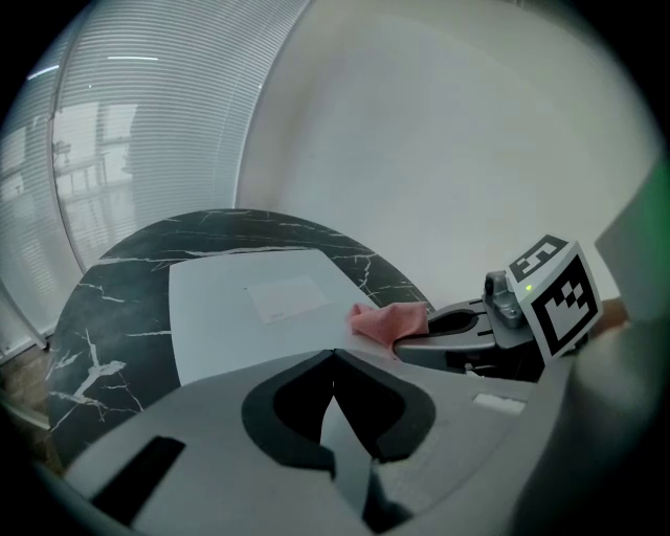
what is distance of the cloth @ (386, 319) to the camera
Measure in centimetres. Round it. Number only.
16
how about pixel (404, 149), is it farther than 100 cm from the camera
No.
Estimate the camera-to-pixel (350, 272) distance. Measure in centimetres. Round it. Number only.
40
